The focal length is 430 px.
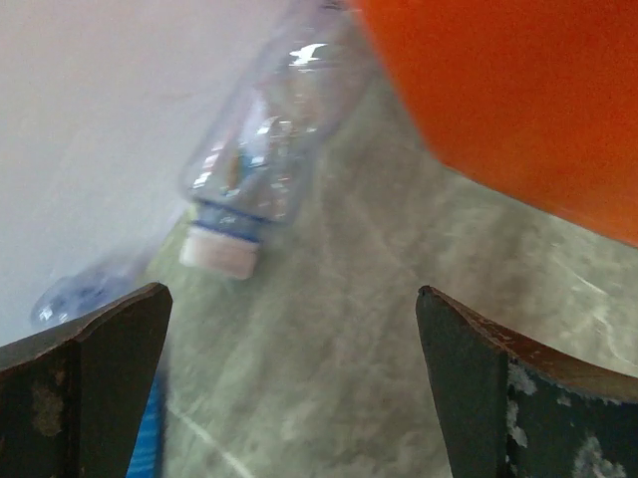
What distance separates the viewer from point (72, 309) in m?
0.20

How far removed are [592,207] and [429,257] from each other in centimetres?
6.0

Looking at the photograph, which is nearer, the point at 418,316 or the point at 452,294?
the point at 418,316

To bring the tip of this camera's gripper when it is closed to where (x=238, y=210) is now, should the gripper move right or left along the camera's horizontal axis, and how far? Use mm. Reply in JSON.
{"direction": "left", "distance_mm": 27}

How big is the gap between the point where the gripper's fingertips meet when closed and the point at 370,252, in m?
0.05

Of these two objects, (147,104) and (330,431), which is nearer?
(330,431)

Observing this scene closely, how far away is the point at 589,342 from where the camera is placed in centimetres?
14.5

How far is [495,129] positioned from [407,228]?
63 millimetres

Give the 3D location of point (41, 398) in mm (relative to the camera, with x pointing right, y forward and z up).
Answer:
(-51, 77, -29)

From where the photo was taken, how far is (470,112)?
13.0 cm

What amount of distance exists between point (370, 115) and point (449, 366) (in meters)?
0.14

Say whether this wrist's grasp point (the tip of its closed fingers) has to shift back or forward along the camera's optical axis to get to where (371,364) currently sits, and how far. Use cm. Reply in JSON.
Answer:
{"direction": "forward", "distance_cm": 2.4}

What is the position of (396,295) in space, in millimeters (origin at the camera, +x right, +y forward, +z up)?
(32, 178, -23)

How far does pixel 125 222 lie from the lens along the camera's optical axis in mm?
229

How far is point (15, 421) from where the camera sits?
0.07 m

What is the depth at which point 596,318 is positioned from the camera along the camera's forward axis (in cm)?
14.6

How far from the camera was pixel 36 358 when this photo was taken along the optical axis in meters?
0.08

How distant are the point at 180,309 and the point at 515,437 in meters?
0.18

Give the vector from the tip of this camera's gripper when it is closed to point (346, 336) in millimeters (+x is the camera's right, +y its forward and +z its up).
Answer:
(21, 32, -22)

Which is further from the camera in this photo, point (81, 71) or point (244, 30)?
point (244, 30)

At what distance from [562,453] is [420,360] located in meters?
0.10

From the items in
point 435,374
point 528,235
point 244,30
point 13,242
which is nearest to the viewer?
point 435,374

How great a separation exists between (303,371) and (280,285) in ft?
0.14

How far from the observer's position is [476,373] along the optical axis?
0.320 feet

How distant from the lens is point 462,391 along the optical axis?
0.11 m

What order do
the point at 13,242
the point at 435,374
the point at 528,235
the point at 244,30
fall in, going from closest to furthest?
the point at 435,374, the point at 528,235, the point at 13,242, the point at 244,30

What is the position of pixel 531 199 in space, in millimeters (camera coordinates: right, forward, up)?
(79, 161, 15)
